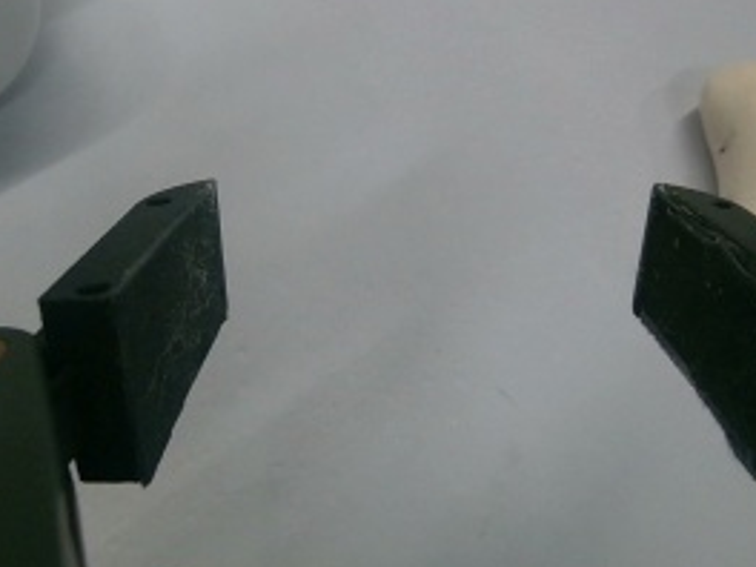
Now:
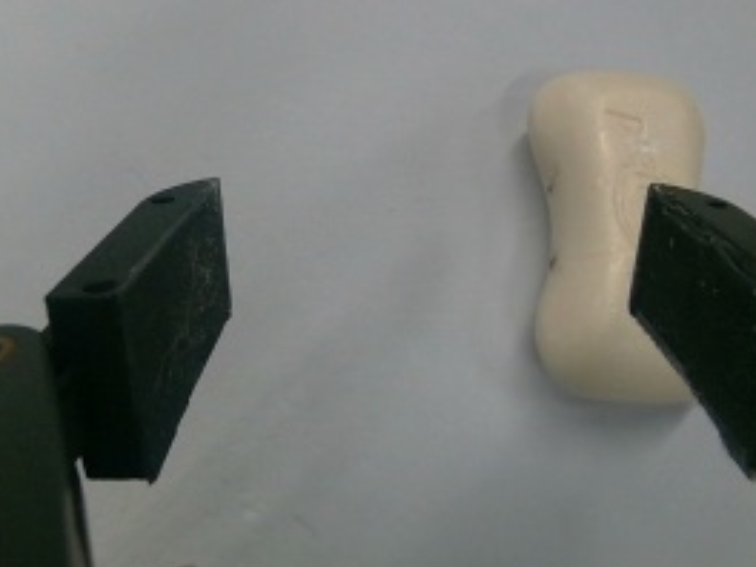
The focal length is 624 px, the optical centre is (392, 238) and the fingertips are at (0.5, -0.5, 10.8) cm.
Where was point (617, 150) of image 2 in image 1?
out of view
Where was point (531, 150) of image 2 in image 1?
[701, 121]
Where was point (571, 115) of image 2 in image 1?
[748, 88]
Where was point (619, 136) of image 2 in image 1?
out of view
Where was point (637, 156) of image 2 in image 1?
out of view
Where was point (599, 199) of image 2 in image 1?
out of view
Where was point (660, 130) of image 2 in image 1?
out of view
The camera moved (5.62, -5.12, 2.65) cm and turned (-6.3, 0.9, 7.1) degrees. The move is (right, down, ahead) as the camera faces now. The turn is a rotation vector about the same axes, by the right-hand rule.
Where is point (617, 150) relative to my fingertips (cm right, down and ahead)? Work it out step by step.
Match in image 1: out of view, so can't triangulate
Depth: about 16.5 cm
Right of the camera = (x - centre x) * depth / focal length = (617 - 392) * 16.5 / 624 = 5.9 cm
Down from the camera = (y - centre y) * depth / focal length = (150 - 238) * 16.5 / 624 = -2.3 cm
Offset = (right, down, depth) - fingertips = (5.9, -2.3, 16.5) - (0.5, -0.5, 10.8) = (5.4, -1.8, 5.7) cm
Between the fingers? no
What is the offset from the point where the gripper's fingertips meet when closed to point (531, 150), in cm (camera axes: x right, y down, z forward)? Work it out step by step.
Match in image 1: (701, 121)
Lens distortion: small
With the camera's turn undone = (701, 121) rotated by (6.3, -0.9, -7.1) degrees = (677, 11)
Shift in x = 677 - 531 = 146 px
Pixels from centre = 677 - 392 = 285 px
Depth = (focal length * move right - pixels from centre * move ahead) / shift = (624 * 5.62 - 285 * 2.65) / 146 = (3506.88 - 755.25) / 146 = 2751.63 / 146 = 18.8 cm
Right of the camera = (x - centre x) * depth / focal length = (531 - 392) * 18.8 / 624 = 4.2 cm
Down from the camera = (y - centre y) * depth / focal length = (150 - 238) * 18.8 / 624 = -2.7 cm
Offset = (right, down, depth) - fingertips = (4.2, -2.7, 18.8) - (0.5, -0.5, 10.8) = (3.7, -2.2, 8.0) cm
Between the fingers? no
